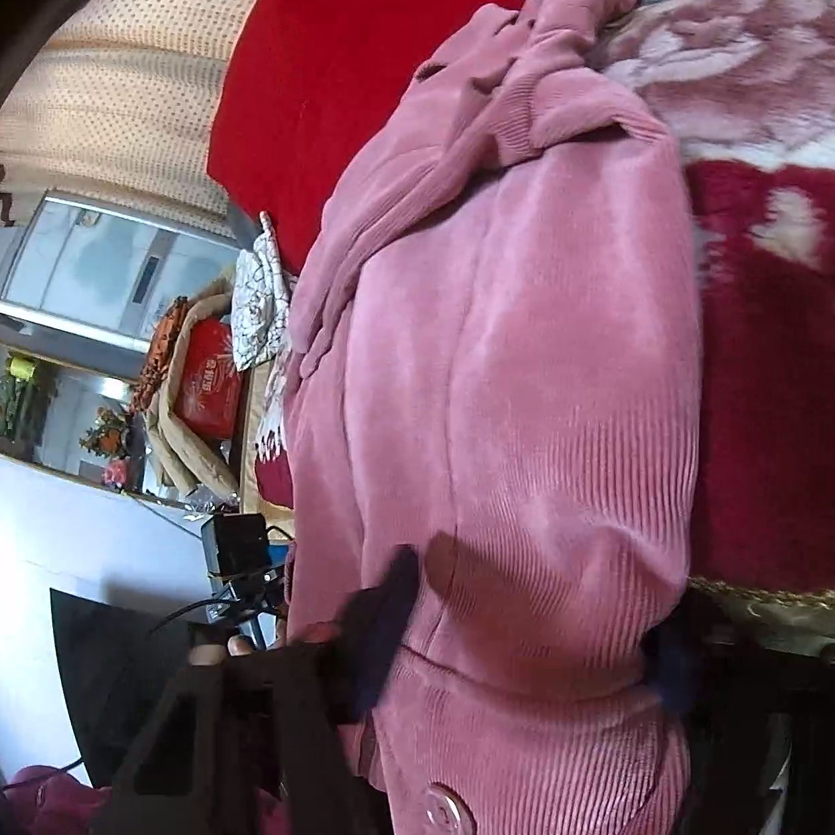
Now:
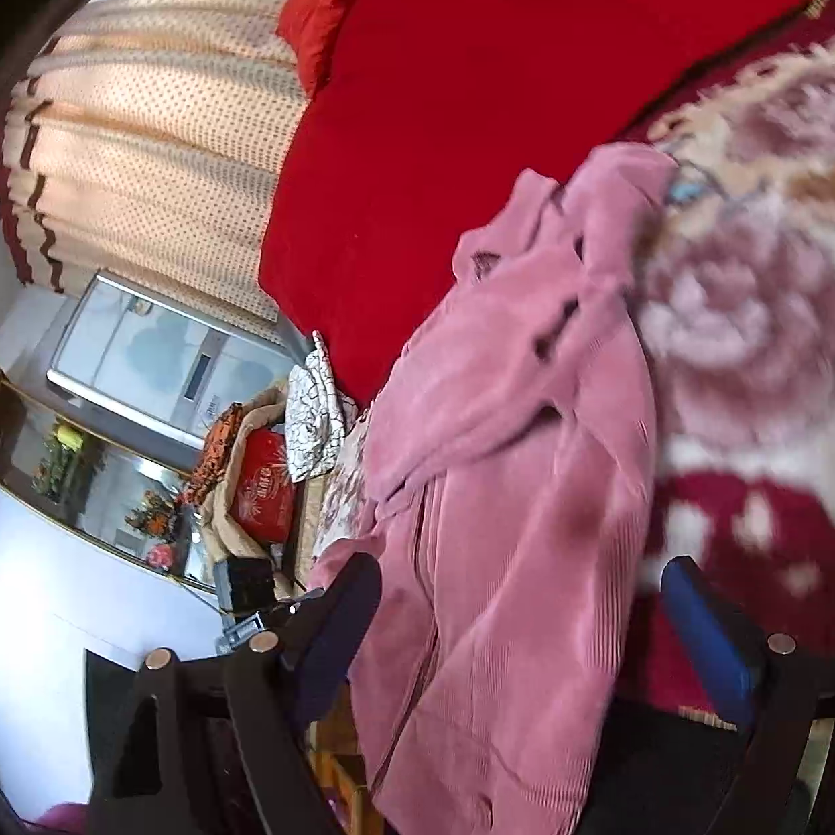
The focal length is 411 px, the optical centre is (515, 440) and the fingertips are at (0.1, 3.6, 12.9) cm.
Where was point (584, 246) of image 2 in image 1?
[536, 21]
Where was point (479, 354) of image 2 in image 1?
[407, 134]
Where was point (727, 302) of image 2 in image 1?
[709, 40]
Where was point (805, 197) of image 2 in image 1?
out of view
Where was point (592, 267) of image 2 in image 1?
[542, 26]
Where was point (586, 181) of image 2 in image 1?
out of view
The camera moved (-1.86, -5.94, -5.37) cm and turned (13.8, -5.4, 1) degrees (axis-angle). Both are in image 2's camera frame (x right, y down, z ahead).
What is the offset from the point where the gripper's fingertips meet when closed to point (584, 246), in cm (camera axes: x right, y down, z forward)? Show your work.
Match in image 1: (536, 21)
Lens distortion: too large to triangulate
Estimated depth ≈ 21.1 cm
Right of the camera ≈ 3.9 cm
Down from the camera ≈ -11.0 cm
From the fingertips = (right, down, depth) - fingertips = (3.9, -11.0, 21.1) - (0.1, 3.6, 12.9) = (3.8, -14.6, 8.2) cm
Between the fingers? no
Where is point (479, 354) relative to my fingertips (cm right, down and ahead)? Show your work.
Match in image 1: (407, 134)
Lens distortion: too large to triangulate
Estimated depth ≈ 27.1 cm
Right of the camera = (x - centre x) × depth / focal length = (479 - 515) × 27.1 / 411 = -2.4 cm
Down from the camera = (y - centre y) × depth / focal length = (354 - 440) × 27.1 / 411 = -5.7 cm
From the fingertips = (right, down, depth) - fingertips = (-2.4, -5.7, 27.1) - (0.1, 3.6, 12.9) = (-2.5, -9.3, 14.2) cm
Between the fingers? no
